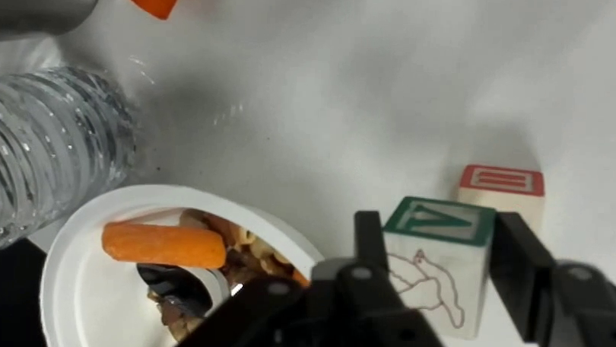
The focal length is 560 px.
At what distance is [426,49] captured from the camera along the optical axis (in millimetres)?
214

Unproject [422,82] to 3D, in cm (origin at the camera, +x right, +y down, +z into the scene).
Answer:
(4.5, -3.6, 21.8)

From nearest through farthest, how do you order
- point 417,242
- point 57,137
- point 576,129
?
point 417,242
point 576,129
point 57,137

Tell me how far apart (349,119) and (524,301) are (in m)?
0.115

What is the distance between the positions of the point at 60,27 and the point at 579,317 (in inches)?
9.35

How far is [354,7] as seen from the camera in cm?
22.0

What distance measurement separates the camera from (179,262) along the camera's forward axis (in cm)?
23.9

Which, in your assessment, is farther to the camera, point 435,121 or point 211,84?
point 211,84

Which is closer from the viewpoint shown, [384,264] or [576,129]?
[384,264]

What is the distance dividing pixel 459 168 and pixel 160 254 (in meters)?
0.128

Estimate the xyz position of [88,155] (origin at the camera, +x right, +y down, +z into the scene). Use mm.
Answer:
(-91, -7, 237)

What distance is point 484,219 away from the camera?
0.166m

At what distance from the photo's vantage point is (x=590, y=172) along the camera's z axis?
0.670 feet

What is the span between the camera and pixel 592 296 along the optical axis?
11.3 cm

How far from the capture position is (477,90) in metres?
0.211

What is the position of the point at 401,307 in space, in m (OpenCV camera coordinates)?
(0.019, 0.027, 0.110)

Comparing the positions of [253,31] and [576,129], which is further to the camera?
[253,31]

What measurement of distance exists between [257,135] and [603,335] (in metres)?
0.179

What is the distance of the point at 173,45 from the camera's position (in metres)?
0.253

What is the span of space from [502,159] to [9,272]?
10.06 inches

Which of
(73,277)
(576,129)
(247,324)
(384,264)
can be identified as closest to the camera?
(247,324)

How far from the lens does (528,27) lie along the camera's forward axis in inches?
7.85

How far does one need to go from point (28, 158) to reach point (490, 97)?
174 mm
